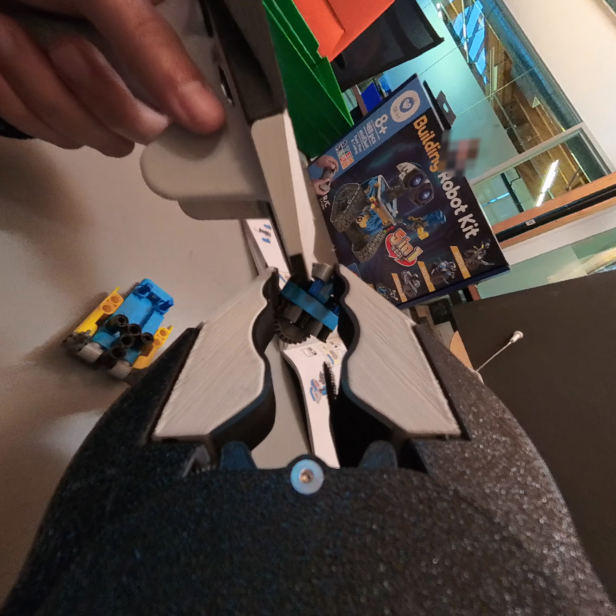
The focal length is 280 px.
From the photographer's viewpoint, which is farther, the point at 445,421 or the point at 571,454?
the point at 571,454

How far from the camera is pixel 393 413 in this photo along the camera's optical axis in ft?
0.221

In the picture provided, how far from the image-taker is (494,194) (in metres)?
3.875

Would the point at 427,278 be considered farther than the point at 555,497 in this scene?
Yes

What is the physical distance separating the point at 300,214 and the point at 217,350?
0.063 m

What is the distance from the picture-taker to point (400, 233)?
42.5cm

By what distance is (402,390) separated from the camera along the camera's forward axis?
0.073 m

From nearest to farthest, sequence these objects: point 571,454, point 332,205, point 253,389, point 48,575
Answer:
point 48,575 → point 253,389 → point 571,454 → point 332,205

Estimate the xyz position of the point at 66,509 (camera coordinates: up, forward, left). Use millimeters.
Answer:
(-36, 53, 43)

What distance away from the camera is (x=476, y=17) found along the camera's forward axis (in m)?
3.824

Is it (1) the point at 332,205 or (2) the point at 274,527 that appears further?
(1) the point at 332,205

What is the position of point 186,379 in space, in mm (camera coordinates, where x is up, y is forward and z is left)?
(-19, 77, 32)

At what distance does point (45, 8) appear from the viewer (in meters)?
0.098

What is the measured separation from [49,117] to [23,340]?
0.098m

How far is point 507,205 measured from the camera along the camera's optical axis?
12.613ft

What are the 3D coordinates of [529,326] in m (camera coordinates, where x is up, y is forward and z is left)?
(-0.023, 0.380, -0.302)

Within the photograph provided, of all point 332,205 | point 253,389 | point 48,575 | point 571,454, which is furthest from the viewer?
point 332,205

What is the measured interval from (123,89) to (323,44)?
66.3 centimetres

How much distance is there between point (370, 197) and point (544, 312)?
29.9cm

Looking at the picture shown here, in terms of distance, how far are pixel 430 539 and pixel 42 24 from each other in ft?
0.628

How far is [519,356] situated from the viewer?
0.370m

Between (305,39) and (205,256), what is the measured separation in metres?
0.559

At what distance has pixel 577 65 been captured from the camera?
278.7cm
